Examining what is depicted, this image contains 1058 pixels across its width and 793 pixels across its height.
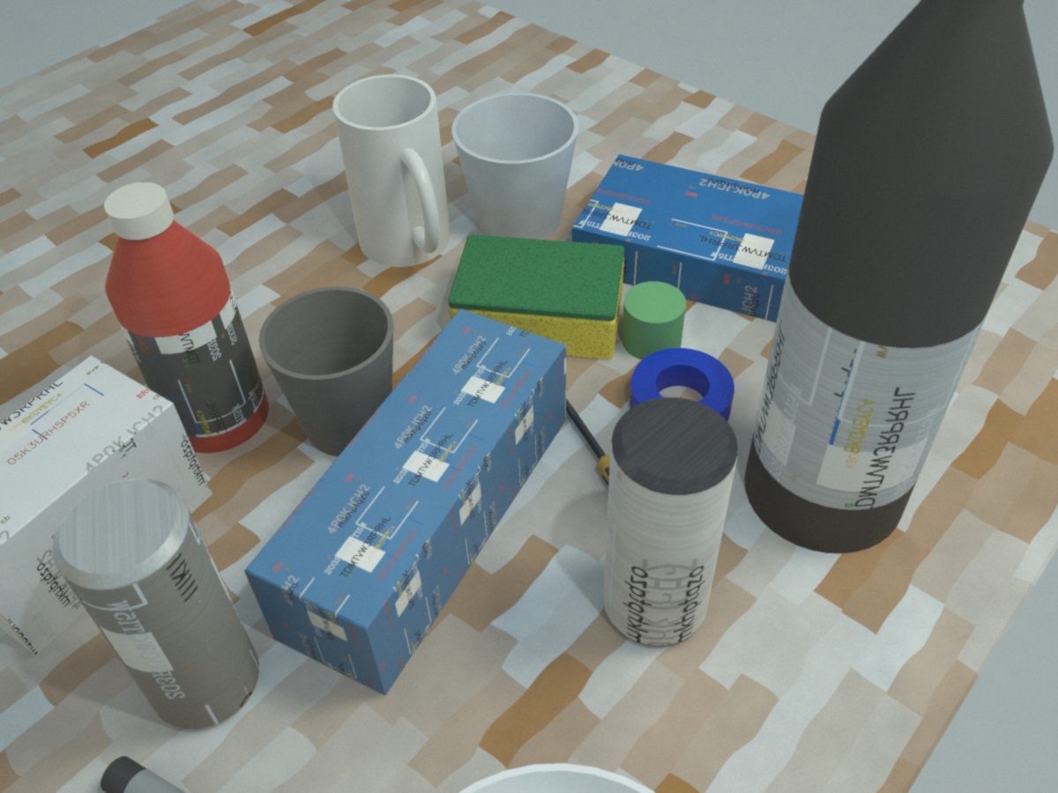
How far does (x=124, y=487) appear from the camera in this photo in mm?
411

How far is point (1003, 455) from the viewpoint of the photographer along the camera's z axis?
579 mm

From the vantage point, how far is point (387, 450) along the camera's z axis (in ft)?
1.67

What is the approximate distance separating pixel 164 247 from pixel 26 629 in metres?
0.20

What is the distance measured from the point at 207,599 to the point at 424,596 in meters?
0.11

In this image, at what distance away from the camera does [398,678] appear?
1.626 feet

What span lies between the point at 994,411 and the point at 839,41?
212.0 cm

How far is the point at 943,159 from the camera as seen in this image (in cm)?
36.2

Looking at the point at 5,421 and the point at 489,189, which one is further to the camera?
the point at 489,189

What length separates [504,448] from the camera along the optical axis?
524mm

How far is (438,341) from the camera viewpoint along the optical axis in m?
0.56

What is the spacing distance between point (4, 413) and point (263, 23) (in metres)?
0.50

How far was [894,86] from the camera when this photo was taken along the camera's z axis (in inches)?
14.40

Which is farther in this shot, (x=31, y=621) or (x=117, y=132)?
(x=117, y=132)

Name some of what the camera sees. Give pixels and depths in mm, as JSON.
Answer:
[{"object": "box", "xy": [412, 500], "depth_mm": 488}]

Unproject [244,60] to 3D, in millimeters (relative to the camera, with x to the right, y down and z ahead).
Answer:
(-257, -304, 908)

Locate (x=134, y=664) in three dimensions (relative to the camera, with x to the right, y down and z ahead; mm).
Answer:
(-169, 115, 431)

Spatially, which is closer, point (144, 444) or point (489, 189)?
point (144, 444)
